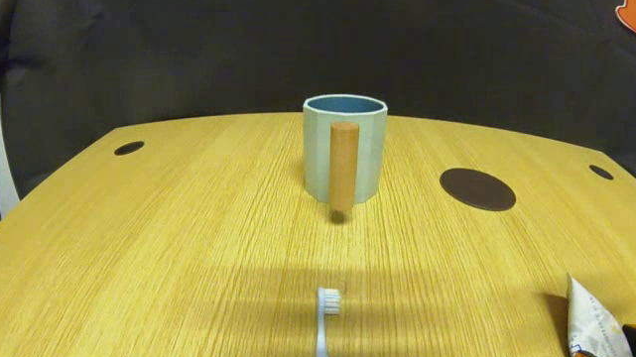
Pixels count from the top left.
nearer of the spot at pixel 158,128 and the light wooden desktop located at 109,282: The light wooden desktop located at 109,282.
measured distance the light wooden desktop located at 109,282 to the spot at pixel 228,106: 0.449 meters.
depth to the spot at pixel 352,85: 0.533 meters.
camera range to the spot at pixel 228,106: 0.579 meters.
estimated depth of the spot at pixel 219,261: 0.227 meters.
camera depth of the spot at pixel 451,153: 0.413 meters.
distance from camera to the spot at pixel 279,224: 0.269 meters.
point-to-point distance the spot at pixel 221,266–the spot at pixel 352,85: 0.425 meters.
